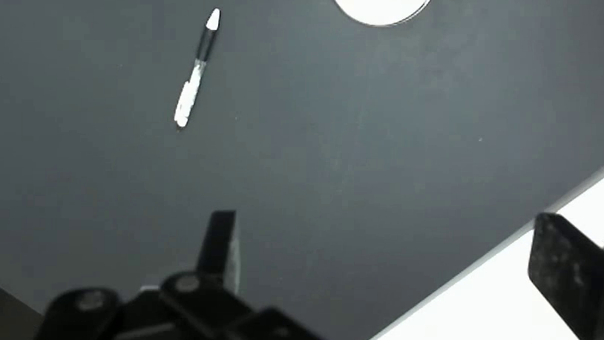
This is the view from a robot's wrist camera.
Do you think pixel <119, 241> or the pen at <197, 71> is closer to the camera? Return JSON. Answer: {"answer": "pen at <197, 71>"}
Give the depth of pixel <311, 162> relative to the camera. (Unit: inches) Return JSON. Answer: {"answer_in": 24}
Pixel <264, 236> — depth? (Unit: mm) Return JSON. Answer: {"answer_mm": 657}
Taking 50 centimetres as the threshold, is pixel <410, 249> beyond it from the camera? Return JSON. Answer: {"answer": true}
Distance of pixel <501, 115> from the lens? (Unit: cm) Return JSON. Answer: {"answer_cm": 60}
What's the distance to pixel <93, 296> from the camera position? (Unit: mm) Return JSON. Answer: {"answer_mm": 106}
